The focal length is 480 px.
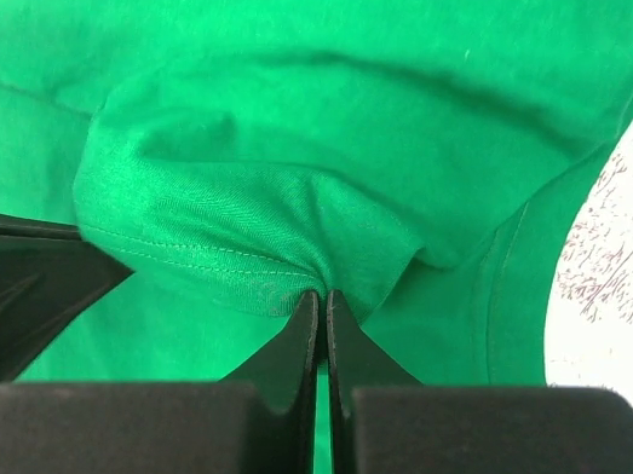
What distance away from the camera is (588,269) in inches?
6.35

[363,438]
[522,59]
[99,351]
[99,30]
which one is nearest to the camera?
[363,438]

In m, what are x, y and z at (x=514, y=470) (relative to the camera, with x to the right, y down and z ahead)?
(0.013, 0.015, 0.030)

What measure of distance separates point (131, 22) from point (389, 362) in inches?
7.16

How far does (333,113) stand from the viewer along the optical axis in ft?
0.57

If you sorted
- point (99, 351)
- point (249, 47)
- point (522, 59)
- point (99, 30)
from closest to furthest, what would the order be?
point (522, 59) < point (249, 47) < point (99, 30) < point (99, 351)

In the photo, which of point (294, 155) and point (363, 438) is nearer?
point (363, 438)

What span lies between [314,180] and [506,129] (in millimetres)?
65

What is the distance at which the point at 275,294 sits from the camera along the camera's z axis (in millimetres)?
144

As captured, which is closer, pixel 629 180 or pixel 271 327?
pixel 629 180

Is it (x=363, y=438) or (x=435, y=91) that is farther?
(x=435, y=91)

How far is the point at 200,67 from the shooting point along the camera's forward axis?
19.0cm

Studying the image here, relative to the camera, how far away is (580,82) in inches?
5.39

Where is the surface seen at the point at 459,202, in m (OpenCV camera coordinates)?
(0.050, -0.012, 0.166)

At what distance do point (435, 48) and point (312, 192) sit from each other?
60 millimetres

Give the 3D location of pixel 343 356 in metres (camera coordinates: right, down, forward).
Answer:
(0.005, 0.023, 0.092)

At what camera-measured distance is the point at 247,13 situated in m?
0.18

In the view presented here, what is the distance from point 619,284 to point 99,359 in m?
0.26

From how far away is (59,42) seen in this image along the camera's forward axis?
21.8cm

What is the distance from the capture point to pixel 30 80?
23.1 centimetres

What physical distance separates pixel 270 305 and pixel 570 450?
120 mm

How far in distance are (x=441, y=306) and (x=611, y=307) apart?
5.9 cm

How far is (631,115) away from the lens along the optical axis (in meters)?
0.14
